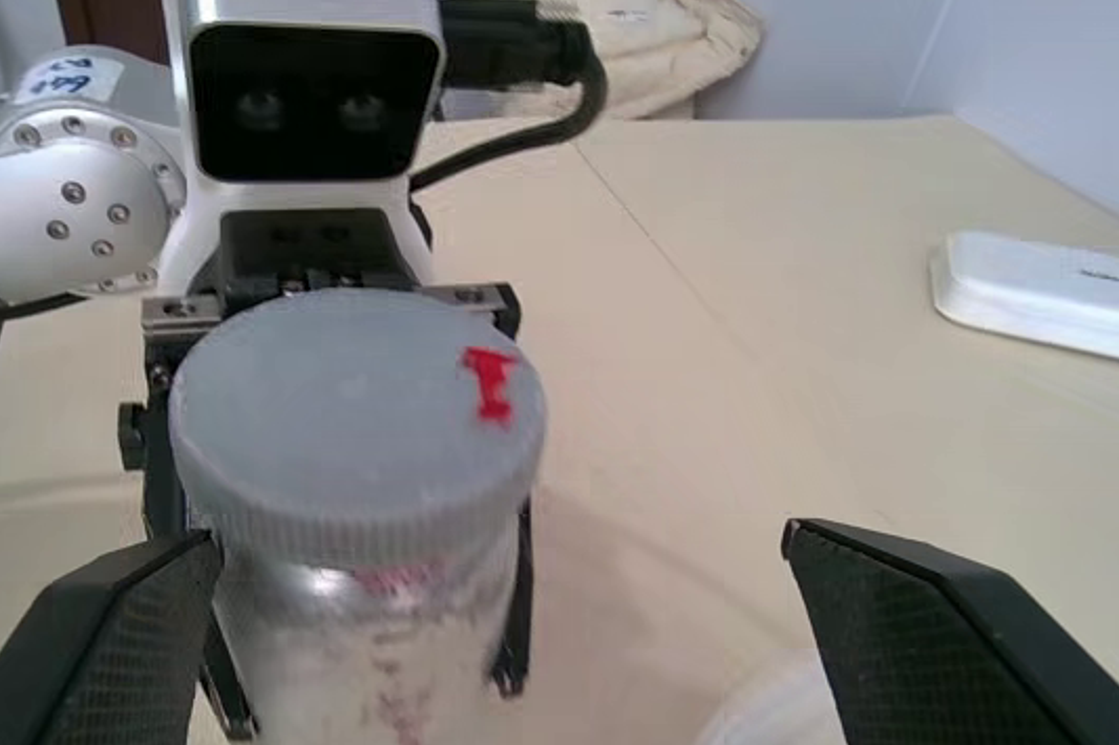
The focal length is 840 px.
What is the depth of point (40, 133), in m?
0.197
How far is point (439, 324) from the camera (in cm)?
11.9
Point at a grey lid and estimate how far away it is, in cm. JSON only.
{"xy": [336, 443], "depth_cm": 10.0}
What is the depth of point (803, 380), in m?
0.450
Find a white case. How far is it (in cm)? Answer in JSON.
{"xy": [1040, 292], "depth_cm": 49.3}
